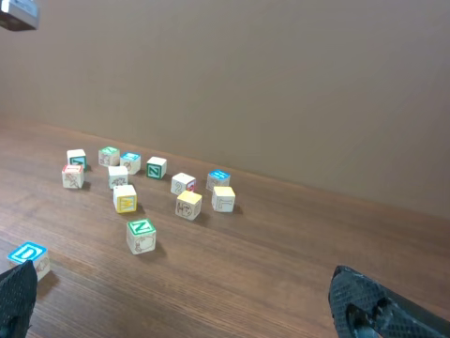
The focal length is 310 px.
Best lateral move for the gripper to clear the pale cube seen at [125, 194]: right.
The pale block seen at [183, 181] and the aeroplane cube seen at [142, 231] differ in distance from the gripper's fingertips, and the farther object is the pale block.
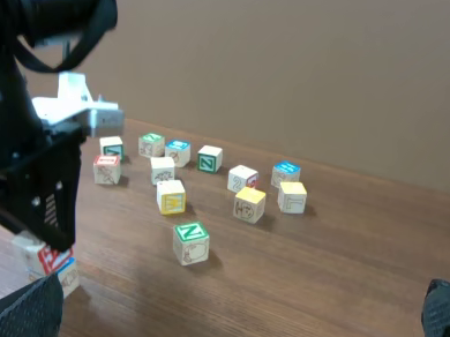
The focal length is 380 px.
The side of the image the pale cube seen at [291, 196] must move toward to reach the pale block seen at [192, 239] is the left.
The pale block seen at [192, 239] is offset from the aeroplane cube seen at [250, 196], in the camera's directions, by 60 mm left, 34 mm down and 88 mm back.
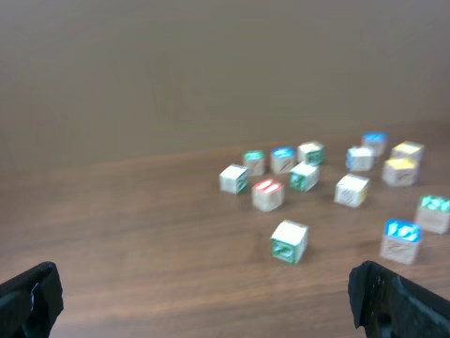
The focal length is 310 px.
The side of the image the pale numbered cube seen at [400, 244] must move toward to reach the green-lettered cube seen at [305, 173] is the left.
